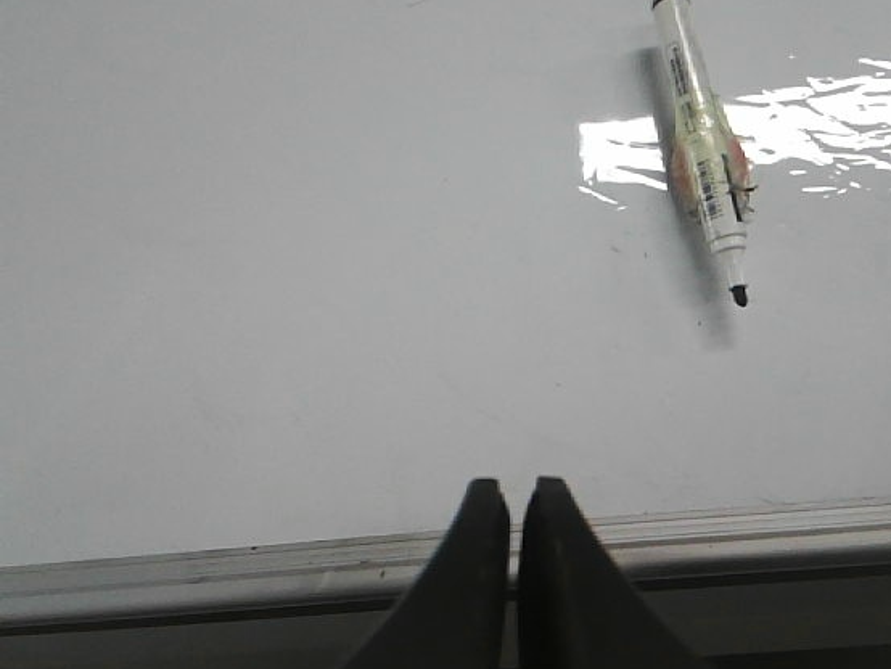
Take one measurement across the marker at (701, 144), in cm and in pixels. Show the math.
Real span ~ 2.4 cm
Edges: (673, 149), (737, 139)
Span in the image = sqrt((737 - 673)**2 + (149 - 139)**2) = 65 px
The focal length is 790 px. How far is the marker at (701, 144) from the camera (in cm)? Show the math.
Depth = focal length * real span / span in the image = 790 * 2.4 / 65 = 29.2 cm
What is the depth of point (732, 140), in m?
0.310
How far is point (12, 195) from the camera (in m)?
0.346
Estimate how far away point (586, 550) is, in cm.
9.2
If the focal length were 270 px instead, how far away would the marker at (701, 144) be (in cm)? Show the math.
Depth = focal length * real span / span in the image = 270 * 2.4 / 65 = 10.0 cm
